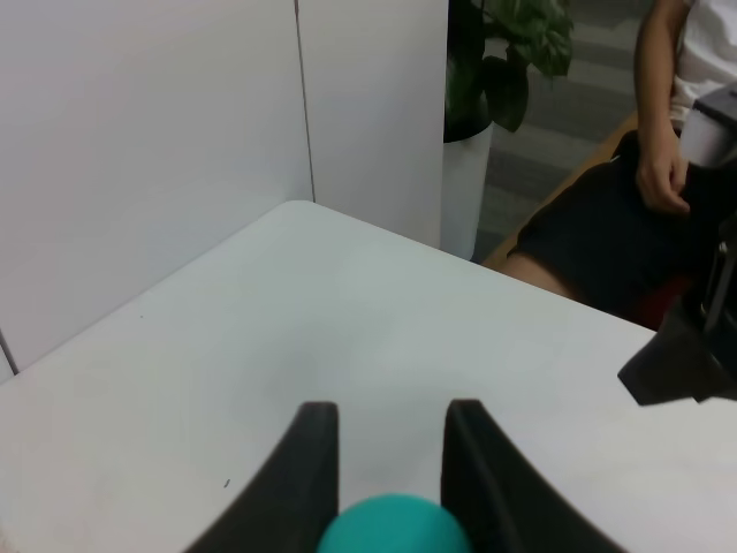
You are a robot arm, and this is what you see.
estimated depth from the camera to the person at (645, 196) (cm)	92
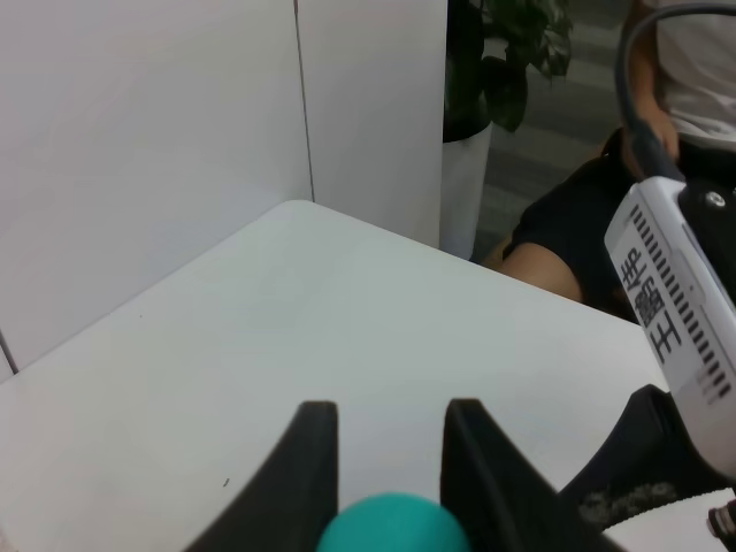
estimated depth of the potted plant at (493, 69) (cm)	152
